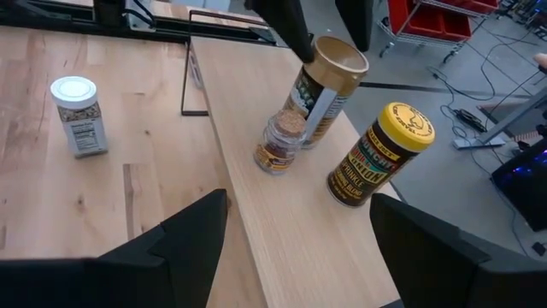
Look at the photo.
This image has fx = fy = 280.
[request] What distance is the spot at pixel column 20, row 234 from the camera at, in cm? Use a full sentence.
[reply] The spot at pixel column 20, row 234 lies at roughly 30.7 centimetres from the camera.
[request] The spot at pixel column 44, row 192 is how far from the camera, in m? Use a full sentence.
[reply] Relative to the camera, the spot at pixel column 44, row 192 sits at a depth of 0.343 metres.
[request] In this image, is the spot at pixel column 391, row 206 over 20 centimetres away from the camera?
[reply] no
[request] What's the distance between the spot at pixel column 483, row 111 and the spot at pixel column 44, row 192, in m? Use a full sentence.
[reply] Taking depth into account, the spot at pixel column 483, row 111 and the spot at pixel column 44, row 192 are 3.533 metres apart.
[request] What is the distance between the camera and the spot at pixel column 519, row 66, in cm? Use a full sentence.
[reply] The z-distance from the camera to the spot at pixel column 519, row 66 is 411.0 centimetres.
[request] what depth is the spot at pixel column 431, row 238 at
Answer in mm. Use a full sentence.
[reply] The spot at pixel column 431, row 238 sits 72 millimetres from the camera.
